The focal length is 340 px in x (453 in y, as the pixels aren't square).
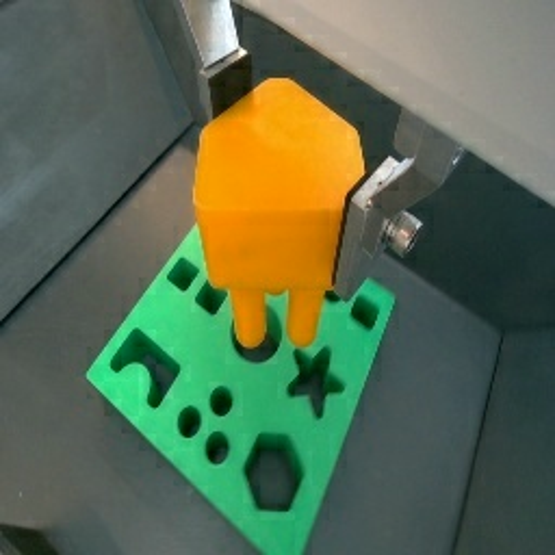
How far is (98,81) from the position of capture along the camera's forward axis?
45.6 centimetres

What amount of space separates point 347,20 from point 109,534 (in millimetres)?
364

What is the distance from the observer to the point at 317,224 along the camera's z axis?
0.120m

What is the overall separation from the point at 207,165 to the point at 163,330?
0.798 feet

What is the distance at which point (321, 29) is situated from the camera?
0.253 feet

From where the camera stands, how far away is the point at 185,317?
1.145 feet

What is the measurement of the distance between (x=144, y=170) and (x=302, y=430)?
0.357m

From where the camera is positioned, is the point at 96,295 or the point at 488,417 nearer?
the point at 488,417

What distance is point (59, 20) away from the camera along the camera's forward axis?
0.430 metres

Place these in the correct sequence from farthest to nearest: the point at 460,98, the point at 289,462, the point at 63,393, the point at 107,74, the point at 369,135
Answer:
the point at 107,74, the point at 369,135, the point at 63,393, the point at 289,462, the point at 460,98

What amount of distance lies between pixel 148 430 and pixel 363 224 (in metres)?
0.265

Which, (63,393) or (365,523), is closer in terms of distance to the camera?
(365,523)

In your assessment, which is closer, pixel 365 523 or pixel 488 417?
pixel 365 523

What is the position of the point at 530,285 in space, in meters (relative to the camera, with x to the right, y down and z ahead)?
(0.281, 0.006, 0.363)

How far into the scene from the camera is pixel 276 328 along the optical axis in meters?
0.368

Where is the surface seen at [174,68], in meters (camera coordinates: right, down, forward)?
(-0.148, -0.240, 0.514)

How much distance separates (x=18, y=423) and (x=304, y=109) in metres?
0.381

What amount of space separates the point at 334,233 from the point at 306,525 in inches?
8.89

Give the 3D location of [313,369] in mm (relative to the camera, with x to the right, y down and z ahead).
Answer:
(45, 74, 360)

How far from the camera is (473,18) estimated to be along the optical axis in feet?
0.190

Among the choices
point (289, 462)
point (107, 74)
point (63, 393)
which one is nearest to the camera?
point (289, 462)

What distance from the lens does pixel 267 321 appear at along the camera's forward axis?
37.7cm

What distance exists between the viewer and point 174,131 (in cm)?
51.9
